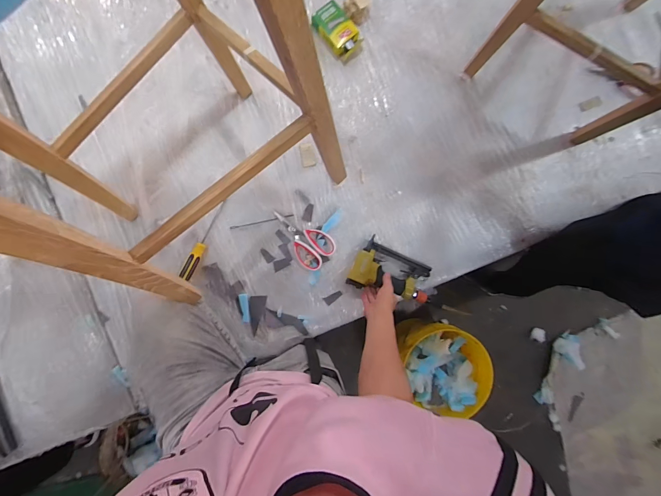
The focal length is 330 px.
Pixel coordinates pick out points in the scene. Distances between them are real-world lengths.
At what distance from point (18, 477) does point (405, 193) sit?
1488 millimetres

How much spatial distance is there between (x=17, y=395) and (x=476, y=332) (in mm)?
1596

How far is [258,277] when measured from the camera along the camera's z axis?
0.835 metres

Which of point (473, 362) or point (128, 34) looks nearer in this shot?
point (128, 34)

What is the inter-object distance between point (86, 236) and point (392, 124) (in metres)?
0.733

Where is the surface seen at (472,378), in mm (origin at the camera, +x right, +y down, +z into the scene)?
(527, 483, 1205)

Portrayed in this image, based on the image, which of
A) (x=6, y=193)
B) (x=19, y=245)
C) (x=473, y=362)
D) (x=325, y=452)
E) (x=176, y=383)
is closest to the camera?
(x=325, y=452)

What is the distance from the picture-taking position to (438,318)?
57.62 inches

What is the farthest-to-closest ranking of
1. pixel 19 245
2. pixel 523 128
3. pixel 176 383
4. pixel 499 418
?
pixel 499 418
pixel 523 128
pixel 176 383
pixel 19 245

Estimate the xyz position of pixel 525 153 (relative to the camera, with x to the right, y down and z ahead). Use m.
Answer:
(0.544, -0.264, 0.908)

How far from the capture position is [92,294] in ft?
2.624

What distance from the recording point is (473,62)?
83.6cm

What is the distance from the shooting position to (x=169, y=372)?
600 mm

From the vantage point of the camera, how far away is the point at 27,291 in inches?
30.62

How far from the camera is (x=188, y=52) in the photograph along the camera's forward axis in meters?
0.828

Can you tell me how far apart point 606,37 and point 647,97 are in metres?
0.378

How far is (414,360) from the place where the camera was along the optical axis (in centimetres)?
117.2

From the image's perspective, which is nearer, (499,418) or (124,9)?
(124,9)

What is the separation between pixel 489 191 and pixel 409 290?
13.83 inches

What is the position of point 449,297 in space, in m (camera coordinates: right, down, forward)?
(0.518, 0.214, 1.422)

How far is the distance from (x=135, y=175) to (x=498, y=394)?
173.6cm

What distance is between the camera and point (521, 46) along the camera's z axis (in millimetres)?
892
